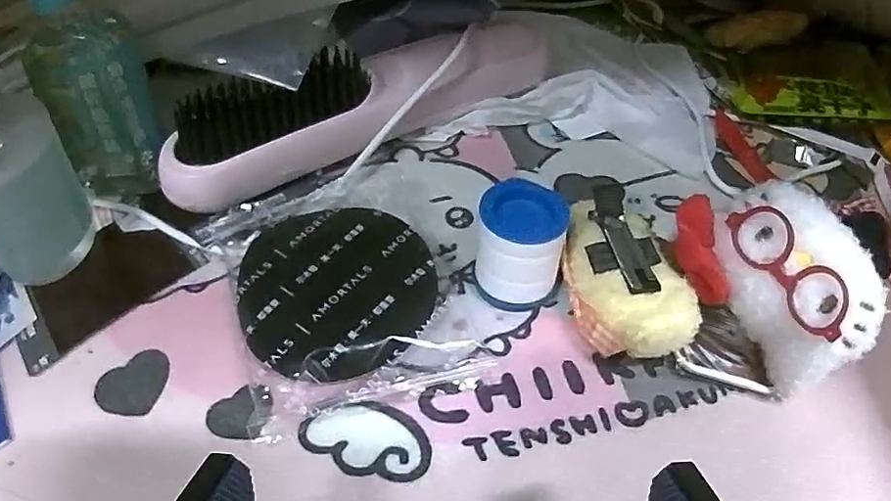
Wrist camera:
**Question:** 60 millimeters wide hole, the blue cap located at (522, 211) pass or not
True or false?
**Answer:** true

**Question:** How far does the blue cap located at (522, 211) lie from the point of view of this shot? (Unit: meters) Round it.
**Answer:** 0.19 meters

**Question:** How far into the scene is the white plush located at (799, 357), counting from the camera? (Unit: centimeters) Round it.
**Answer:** 16 centimeters

